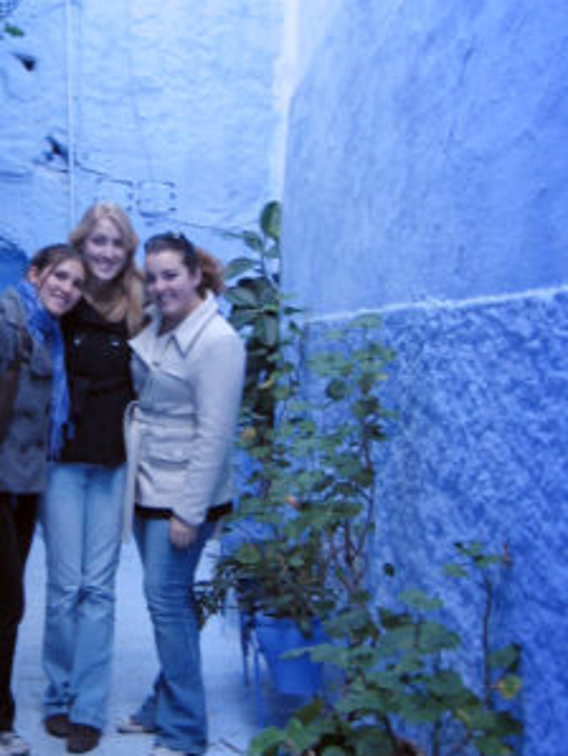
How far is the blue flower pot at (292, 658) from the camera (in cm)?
405.9
